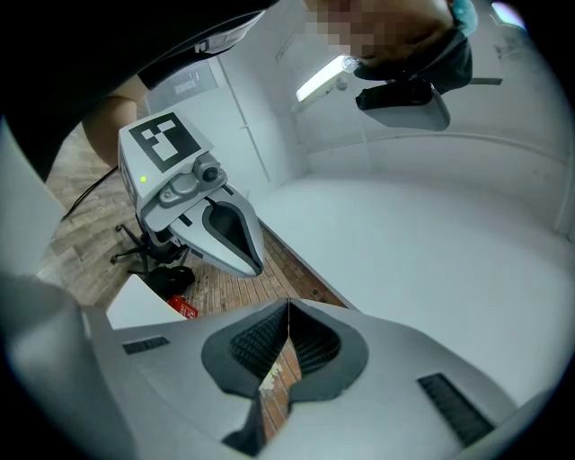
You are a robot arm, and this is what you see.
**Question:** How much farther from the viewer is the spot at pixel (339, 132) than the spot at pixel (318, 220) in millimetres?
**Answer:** 696 millimeters

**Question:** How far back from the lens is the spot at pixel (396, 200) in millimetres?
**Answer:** 946 millimeters

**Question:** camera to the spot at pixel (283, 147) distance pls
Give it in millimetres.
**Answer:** 2601 millimeters

